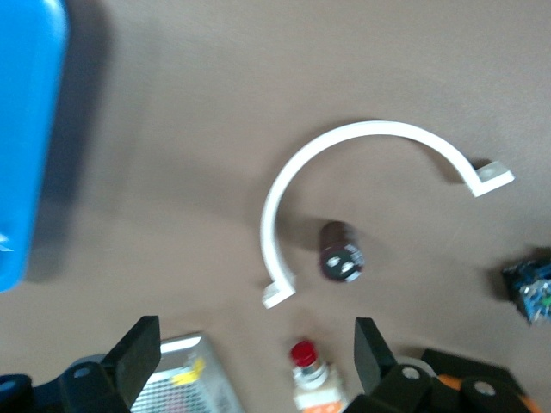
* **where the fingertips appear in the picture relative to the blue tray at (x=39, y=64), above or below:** Below.
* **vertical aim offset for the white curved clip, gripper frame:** 3.0 inches up.
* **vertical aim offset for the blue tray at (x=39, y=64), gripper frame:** 6.0 inches up.
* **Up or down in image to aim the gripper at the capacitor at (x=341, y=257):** Up.
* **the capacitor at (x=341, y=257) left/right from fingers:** 2.0 inches to the right.
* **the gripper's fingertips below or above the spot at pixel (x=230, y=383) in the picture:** Above.
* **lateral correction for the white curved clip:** 5.7 inches to the right.
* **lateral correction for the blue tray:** Left.
